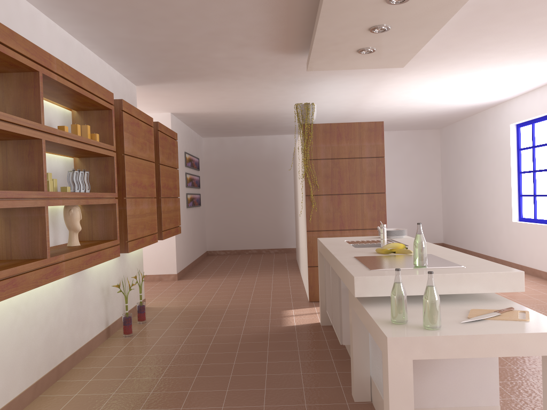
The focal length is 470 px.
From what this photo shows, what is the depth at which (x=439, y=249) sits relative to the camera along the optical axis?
3.25m

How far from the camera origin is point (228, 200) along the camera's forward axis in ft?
32.9

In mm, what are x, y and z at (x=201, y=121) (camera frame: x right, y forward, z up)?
(-1215, 7952, 1394)

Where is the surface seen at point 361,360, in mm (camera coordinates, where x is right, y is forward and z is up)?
(506, 2726, -896)

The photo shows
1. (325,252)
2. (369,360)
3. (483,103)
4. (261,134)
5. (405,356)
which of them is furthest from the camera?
(261,134)

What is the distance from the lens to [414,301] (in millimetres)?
2389

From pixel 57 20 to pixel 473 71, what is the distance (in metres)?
4.17

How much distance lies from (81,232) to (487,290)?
2709 millimetres

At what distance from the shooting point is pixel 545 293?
536 centimetres

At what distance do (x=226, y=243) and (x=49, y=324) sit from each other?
6.92 metres

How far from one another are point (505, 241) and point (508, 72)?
9.75 ft

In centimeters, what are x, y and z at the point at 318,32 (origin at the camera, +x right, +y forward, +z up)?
(32, 337, 123)

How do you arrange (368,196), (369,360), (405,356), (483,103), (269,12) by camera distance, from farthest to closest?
(483,103), (368,196), (269,12), (369,360), (405,356)

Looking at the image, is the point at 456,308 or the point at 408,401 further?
the point at 456,308

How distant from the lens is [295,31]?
147 inches

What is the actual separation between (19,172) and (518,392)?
3036 millimetres

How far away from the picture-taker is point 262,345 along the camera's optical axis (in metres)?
3.83

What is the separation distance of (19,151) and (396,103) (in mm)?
5574

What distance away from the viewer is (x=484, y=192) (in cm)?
793

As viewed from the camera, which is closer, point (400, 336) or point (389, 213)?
point (400, 336)

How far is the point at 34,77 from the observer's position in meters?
2.39

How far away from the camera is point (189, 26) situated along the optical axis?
355 centimetres
